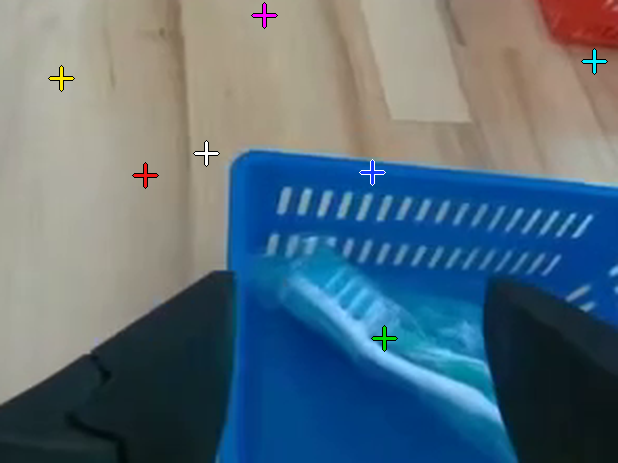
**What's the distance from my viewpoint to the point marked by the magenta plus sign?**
0.328m

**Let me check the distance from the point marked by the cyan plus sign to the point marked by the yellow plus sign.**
0.274m

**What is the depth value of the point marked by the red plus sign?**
0.269m

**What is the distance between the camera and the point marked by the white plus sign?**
0.281m

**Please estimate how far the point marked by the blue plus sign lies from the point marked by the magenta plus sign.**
0.142m

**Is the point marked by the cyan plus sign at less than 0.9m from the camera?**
yes

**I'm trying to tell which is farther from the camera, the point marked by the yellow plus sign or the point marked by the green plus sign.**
the point marked by the yellow plus sign

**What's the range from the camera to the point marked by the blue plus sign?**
0.224m

